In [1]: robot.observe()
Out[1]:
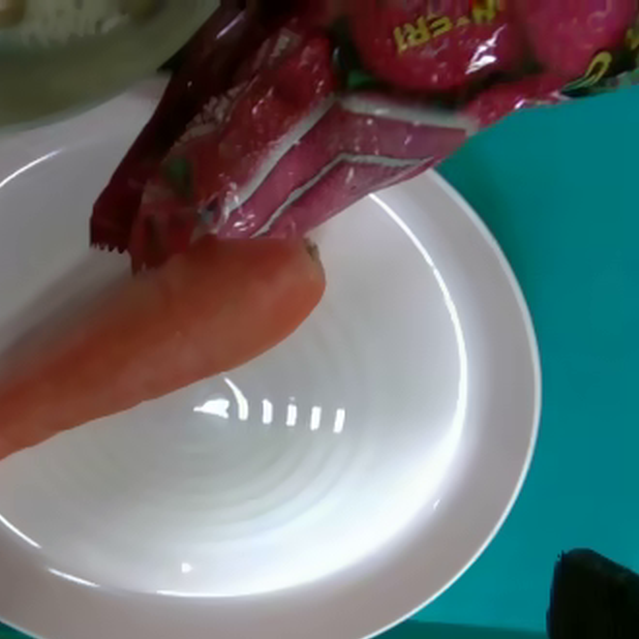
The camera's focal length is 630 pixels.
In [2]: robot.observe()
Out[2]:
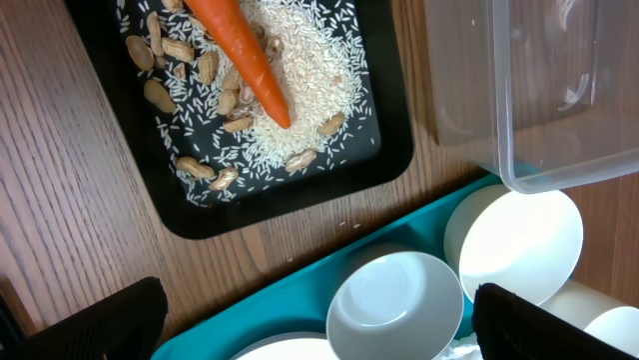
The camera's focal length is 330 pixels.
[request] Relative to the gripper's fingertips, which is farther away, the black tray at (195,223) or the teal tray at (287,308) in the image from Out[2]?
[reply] The teal tray
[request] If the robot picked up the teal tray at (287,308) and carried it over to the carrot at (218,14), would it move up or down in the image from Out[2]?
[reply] Up
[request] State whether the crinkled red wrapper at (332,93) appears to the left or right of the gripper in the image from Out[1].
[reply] Right
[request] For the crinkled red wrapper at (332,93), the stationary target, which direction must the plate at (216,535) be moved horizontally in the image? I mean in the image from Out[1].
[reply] Right
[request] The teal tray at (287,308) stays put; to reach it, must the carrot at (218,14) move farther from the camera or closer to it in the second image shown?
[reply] Farther
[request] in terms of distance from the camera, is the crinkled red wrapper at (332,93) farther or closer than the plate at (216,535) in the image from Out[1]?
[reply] Closer
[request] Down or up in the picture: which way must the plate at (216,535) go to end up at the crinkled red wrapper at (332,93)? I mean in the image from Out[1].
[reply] Up
